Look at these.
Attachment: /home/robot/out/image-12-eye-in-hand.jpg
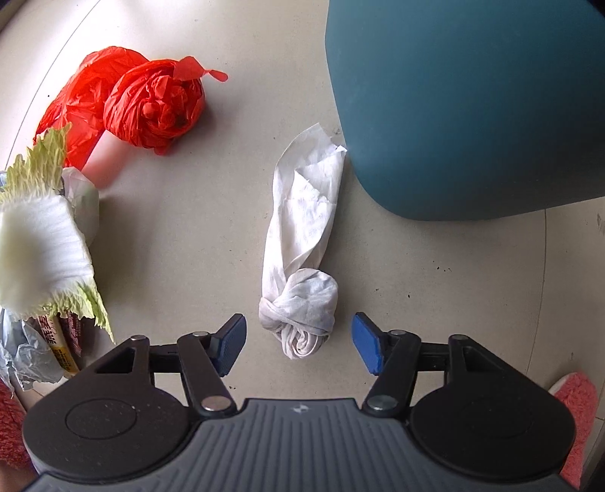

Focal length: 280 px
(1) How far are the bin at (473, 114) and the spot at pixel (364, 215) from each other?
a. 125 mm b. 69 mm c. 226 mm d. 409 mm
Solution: a.
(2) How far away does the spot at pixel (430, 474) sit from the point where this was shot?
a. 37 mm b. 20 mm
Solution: a.
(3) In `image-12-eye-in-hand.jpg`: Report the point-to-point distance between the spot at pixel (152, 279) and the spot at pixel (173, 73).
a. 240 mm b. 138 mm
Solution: b.
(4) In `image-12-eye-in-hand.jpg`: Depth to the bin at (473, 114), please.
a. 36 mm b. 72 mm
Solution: b.
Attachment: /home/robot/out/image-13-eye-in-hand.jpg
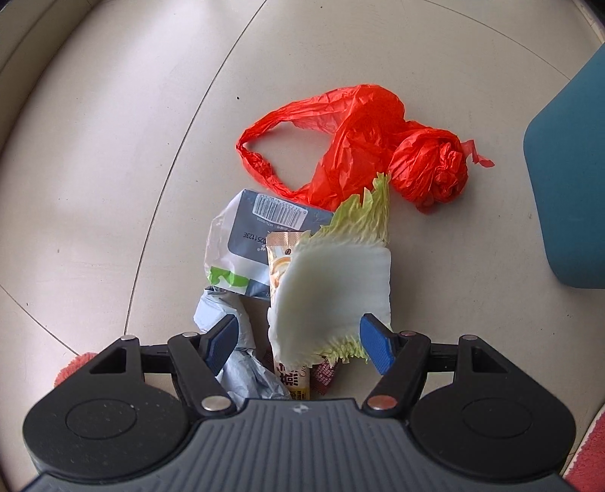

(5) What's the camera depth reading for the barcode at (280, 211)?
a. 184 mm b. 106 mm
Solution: a.
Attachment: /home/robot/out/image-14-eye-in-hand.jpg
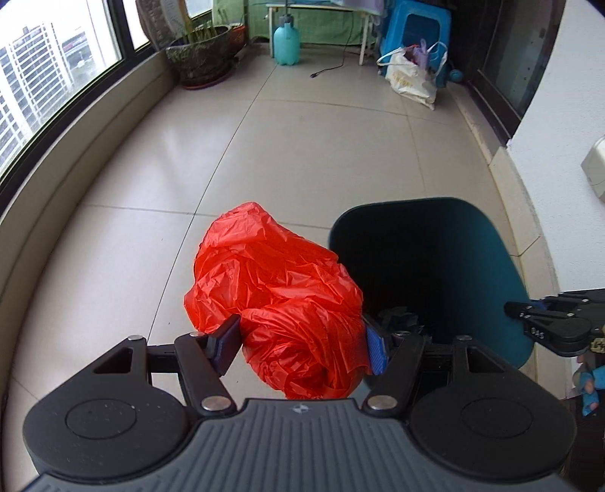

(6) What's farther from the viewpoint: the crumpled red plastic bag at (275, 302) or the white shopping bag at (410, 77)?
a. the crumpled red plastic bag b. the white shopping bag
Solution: b.
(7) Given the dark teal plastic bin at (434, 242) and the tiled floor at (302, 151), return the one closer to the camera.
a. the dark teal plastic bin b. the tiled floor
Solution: a.
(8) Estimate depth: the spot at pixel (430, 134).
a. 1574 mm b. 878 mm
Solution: b.
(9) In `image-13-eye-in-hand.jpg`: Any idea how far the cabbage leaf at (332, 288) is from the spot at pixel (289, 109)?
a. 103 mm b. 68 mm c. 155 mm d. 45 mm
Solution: c.
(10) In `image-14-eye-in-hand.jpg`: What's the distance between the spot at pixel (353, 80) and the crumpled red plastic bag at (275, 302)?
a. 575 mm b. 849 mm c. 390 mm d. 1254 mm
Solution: d.
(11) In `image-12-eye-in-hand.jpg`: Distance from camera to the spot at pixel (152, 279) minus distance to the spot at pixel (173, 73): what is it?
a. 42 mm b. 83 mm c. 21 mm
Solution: a.
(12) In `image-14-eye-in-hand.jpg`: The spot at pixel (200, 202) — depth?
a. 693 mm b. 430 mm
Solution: a.
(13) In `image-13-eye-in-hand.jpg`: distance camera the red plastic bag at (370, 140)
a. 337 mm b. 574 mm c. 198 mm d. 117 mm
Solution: c.
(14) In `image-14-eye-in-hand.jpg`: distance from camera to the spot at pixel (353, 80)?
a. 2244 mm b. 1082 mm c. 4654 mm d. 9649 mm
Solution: b.
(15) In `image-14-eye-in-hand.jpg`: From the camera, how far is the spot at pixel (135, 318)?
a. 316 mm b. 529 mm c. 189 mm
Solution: b.
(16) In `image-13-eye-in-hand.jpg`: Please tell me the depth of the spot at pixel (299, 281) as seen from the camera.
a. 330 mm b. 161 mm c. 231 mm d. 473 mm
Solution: b.
